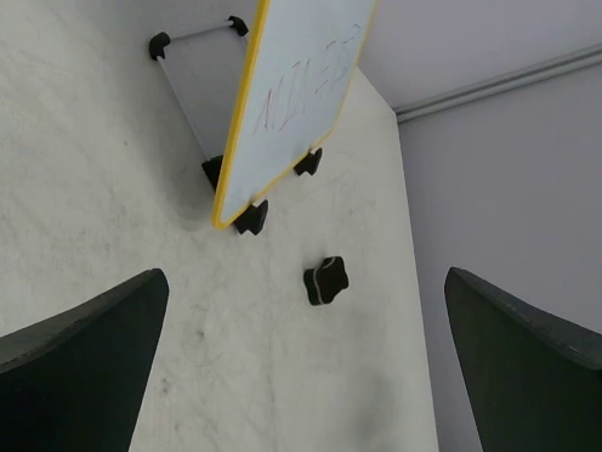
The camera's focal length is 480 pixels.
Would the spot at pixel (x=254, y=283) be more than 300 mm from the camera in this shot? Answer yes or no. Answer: Yes.
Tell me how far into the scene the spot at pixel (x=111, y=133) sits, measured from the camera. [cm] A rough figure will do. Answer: 32
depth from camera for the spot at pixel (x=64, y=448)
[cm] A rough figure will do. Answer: 9
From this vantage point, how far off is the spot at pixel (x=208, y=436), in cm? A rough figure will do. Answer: 35
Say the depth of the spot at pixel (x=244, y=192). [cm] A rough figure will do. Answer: 38
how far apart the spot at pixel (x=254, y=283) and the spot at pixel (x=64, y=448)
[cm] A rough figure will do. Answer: 35
